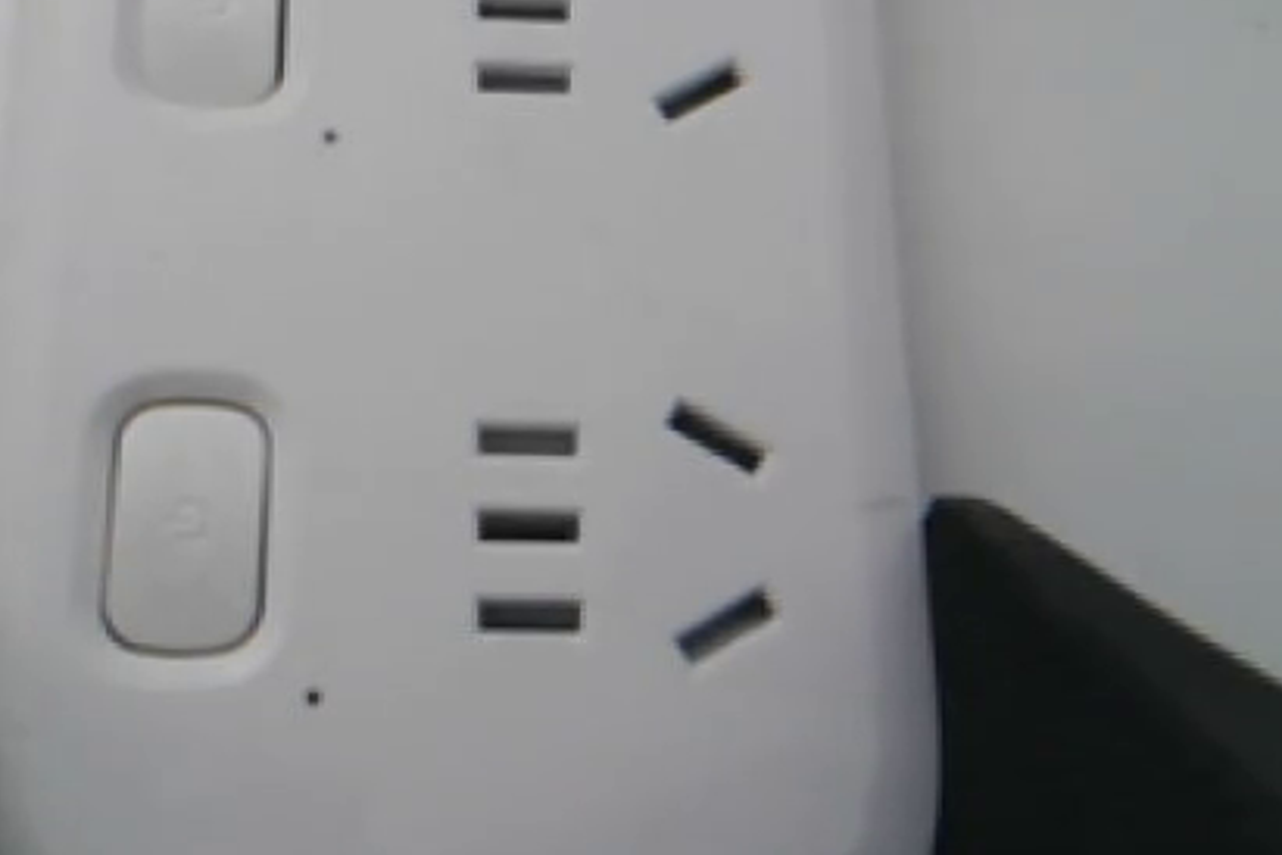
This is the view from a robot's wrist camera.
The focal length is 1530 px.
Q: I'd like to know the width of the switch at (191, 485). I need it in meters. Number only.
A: 0.010
